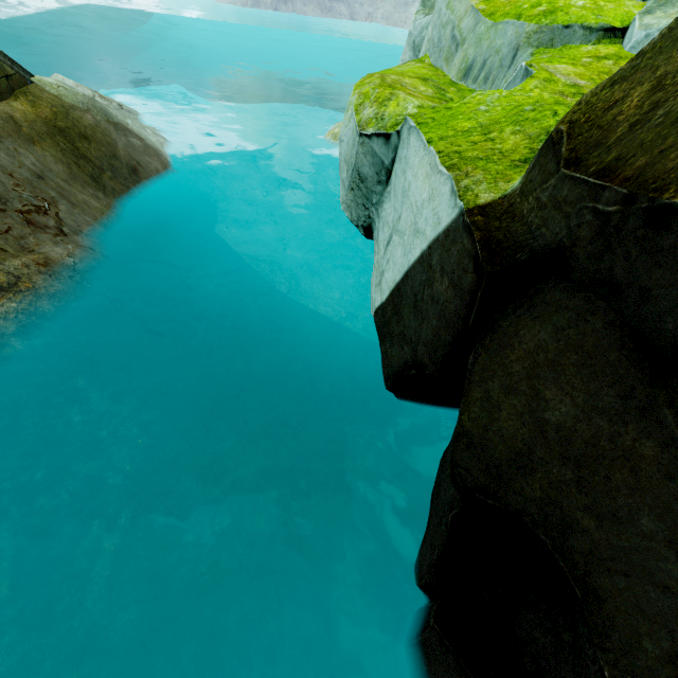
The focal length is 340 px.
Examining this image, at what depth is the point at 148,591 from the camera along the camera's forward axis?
2938 millimetres

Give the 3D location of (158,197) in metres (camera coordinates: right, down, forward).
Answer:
(-3.61, -2.83, 6.78)

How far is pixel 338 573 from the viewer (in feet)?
10.5

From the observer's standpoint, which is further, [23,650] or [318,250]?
[318,250]

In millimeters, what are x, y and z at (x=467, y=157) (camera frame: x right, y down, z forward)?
(859, -1213, 2264)

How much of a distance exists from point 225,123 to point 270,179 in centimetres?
357

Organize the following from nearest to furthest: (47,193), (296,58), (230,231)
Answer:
(47,193), (230,231), (296,58)

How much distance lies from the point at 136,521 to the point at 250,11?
142 feet

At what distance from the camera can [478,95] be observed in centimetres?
267

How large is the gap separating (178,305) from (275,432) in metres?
2.48

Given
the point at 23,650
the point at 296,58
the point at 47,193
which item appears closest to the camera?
the point at 23,650

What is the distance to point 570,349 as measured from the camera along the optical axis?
1.44 m

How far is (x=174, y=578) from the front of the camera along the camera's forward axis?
3020 millimetres

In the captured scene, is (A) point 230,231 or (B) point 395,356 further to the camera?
(A) point 230,231

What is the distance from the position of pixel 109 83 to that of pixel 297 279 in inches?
1508

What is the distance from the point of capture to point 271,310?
545 cm

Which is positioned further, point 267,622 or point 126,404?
point 126,404

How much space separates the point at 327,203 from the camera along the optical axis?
8.17m

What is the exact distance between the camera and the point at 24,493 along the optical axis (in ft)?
10.5

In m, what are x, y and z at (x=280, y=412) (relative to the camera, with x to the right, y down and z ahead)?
(-0.74, 0.92, 4.25)

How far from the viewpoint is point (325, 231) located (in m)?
7.31

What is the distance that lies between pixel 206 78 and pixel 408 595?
125ft

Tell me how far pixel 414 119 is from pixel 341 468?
3.50 metres
